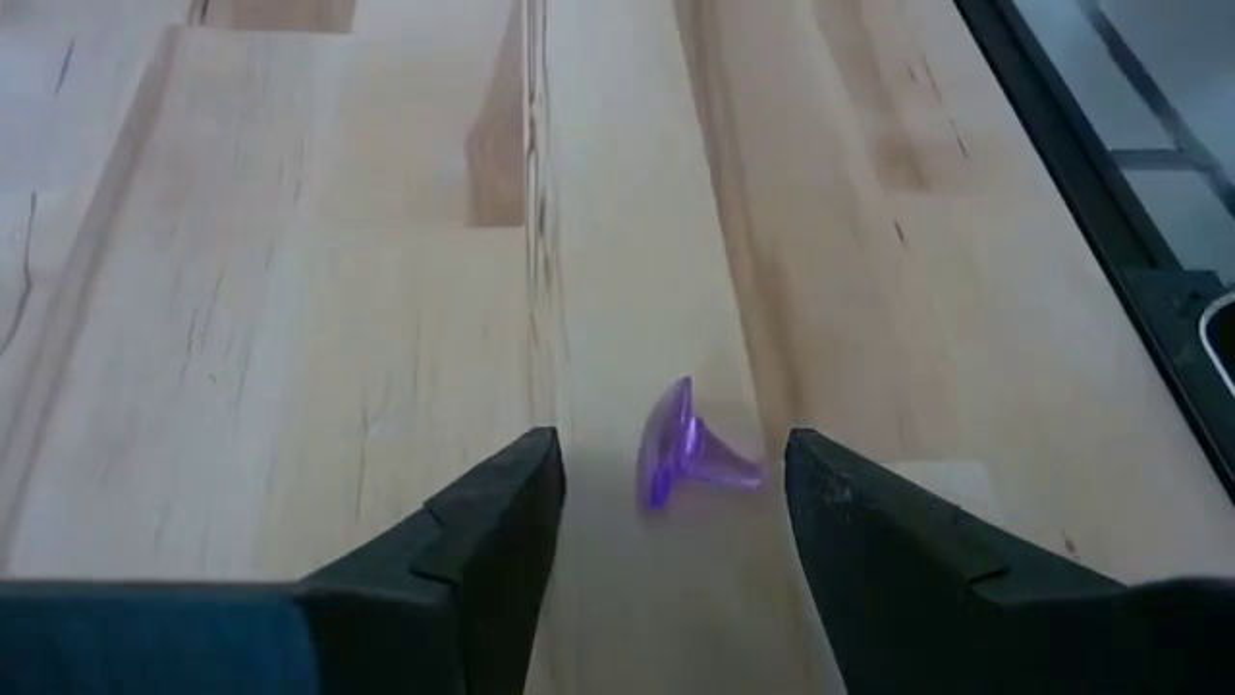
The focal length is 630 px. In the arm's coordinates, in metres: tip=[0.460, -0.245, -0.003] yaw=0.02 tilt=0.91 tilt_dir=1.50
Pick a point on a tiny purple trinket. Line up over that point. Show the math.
Tiny purple trinket: at (687, 454)
Where the gripper would land: (677, 464)
Offset right in the picture ≈ 0.002 m
Offset up in the picture ≈ 0.002 m
Picture right, in the arm's axes = (cos(yaw), sin(yaw)) = (cos(0.02), sin(0.02)) = (1.000, 0.020)
Picture up, in the arm's axes = (-sin(yaw), cos(yaw)) = (-0.020, 1.000)
Move = offset right × picture right + offset up × picture up = 0.002 × (1.000, 0.020) + 0.002 × (-0.020, 1.000) = (0.002, 0.002) m
Target = tip + move = (0.460, -0.245) + (0.002, 0.002) = (0.462, -0.243) m
Distance to move = √(0.002² + 0.002²) = 0.003 m
Lined up already (within 0.02 m)? 0.003 < 0.02, so yes
